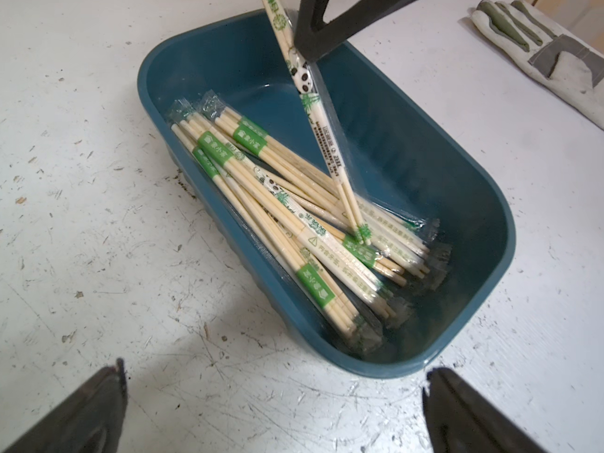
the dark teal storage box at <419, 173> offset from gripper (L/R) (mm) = 114 right
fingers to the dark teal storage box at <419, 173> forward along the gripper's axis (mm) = 172
